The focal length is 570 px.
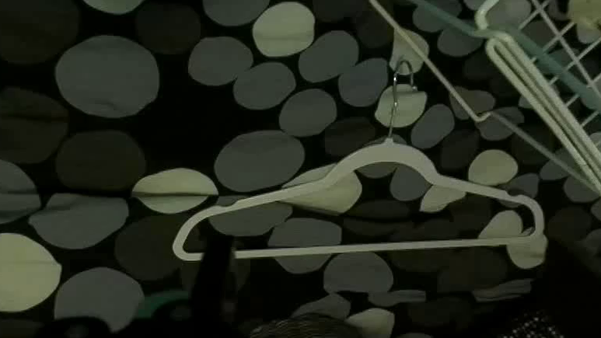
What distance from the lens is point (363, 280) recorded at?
2.245 ft

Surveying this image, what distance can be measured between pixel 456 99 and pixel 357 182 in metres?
0.132

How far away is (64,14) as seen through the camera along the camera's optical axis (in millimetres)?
477

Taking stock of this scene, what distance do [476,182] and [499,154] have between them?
4.0cm

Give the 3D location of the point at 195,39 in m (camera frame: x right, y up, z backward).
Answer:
(-0.091, 0.112, -0.497)

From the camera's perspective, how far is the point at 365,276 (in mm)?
682

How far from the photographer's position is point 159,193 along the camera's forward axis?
562 millimetres

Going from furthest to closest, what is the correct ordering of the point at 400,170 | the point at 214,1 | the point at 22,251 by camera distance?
the point at 400,170, the point at 22,251, the point at 214,1

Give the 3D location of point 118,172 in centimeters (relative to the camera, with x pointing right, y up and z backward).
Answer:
(-17.4, -0.4, -53.8)

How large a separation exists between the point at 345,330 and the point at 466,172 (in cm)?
24.4

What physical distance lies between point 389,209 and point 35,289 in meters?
0.387

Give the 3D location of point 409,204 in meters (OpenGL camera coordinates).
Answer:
(0.122, -0.041, -0.644)

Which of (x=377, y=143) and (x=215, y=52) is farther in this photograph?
(x=377, y=143)

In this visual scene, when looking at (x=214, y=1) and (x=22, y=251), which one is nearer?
(x=214, y=1)

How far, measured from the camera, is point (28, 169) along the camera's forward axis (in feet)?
1.703

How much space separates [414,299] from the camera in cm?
71.7

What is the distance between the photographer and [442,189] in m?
0.644

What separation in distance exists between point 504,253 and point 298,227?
0.270 meters

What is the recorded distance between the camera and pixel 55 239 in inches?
21.67

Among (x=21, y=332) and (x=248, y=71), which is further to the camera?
(x=21, y=332)

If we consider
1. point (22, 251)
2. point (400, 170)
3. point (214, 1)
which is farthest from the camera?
point (400, 170)

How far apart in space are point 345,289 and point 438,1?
34.4 cm

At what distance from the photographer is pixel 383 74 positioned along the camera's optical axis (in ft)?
1.808
